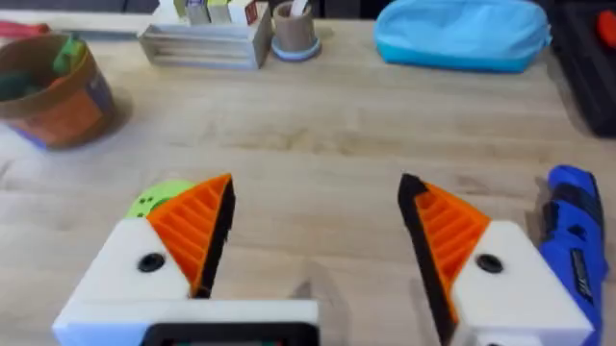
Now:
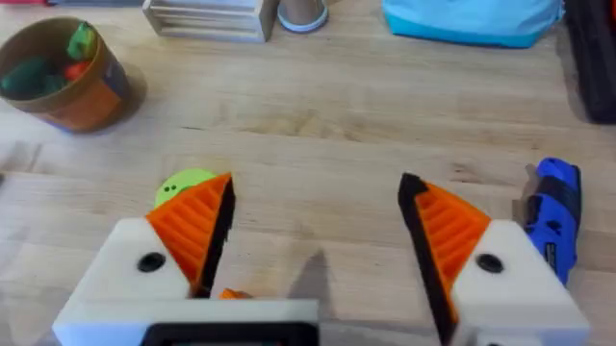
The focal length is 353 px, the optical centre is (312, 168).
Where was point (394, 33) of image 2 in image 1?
[387, 60]
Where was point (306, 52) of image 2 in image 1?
[299, 76]
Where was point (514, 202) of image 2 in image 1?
[527, 213]
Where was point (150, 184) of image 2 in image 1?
[125, 198]
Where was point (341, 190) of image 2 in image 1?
[336, 204]
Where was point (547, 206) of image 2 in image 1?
[565, 212]
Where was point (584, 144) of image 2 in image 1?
[592, 157]
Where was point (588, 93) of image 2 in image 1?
[587, 107]
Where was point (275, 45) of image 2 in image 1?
[268, 72]
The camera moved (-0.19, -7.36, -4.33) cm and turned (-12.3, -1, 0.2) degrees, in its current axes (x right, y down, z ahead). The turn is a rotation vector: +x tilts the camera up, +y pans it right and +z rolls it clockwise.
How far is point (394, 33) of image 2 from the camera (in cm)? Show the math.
Match in image 1: (387, 60)
Lens distortion: small
Without the rotation = (387, 60) rotated by (12.3, 1, -0.2) degrees = (401, -31)
Disparity in y = -31 - 33 = -64 px
Pixels from centre = -31 - 168 = -199 px
Depth = (focal length * move down - pixels from centre * move ahead) / disparity = (353 * (-7.36) - (-199) * (-4.33)) / (-64) = (-2598.08 - 861.67) / (-64) = -3459.75 / (-64) = 54.1 cm
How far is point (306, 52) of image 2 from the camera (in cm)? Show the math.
Match in image 1: (299, 76)
Lens distortion: small
Without the rotation = (299, 76) rotated by (12.3, 1, -0.2) degrees = (304, -11)
Disparity in y = -11 - 52 = -63 px
Pixels from centre = -11 - 168 = -179 px
Depth = (focal length * move down - pixels from centre * move ahead) / disparity = (353 * (-7.36) - (-179) * (-4.33)) / (-63) = (-2598.08 - 775.07) / (-63) = -3373.15 / (-63) = 53.5 cm
